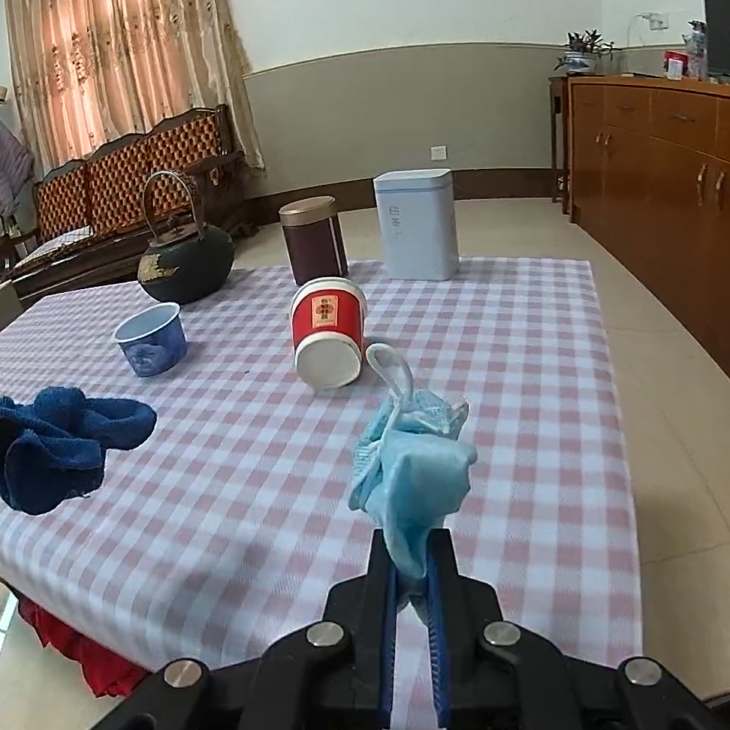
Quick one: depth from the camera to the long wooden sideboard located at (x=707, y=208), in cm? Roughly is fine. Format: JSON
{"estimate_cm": 96}

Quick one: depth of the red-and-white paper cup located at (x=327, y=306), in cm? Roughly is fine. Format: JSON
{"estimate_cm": 36}

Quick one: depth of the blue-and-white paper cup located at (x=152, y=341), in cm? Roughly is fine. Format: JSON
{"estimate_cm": 42}

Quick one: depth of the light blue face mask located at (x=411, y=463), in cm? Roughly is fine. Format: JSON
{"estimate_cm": 11}

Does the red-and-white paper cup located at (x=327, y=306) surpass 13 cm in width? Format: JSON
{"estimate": false}

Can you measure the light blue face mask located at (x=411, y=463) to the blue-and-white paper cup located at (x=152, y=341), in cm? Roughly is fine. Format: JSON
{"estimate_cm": 41}

